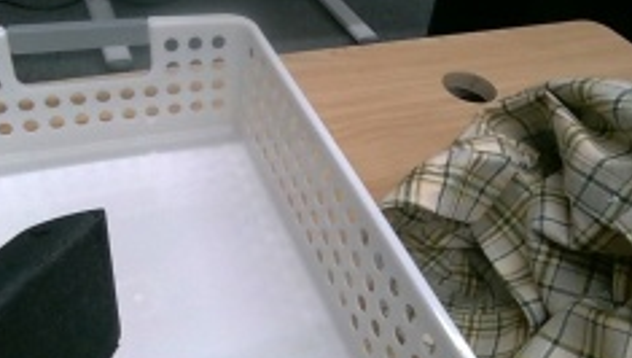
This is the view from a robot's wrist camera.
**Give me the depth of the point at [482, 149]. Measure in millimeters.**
The depth is 310 mm.

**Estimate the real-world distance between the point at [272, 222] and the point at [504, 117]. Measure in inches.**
Approximately 6.0 in.

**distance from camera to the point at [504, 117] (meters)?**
Somewhere near 0.339 m.

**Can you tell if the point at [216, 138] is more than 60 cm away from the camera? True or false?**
false

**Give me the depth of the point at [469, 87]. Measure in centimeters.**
Approximately 52.5 cm.

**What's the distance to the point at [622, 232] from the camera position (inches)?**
About 9.0 in.

